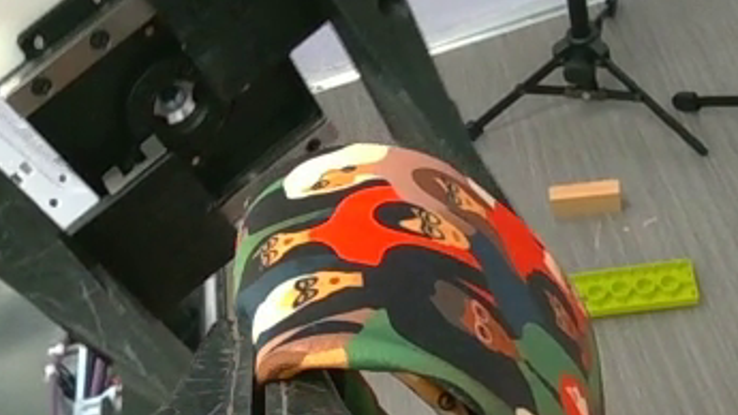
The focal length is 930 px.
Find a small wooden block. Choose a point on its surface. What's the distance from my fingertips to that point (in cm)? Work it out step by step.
Where the fingertips would meet: pixel (261, 340), depth ≈ 14.9 cm
Small wooden block: pixel (580, 200), depth ≈ 68.6 cm
Ahead = object depth − fingertip depth = 68.6 − 14.9 = 53.7 cm
Right of the fingertips ≈ 22.5 cm
Down from the fingertips ≈ -4.3 cm
Straight-line distance = √(ahead² + right² + down²) = √(53.7² + 22.5² + (-4.3)²) = 58.4 cm
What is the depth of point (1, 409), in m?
0.79
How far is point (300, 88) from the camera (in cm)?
29.4
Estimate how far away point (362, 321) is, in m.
0.12
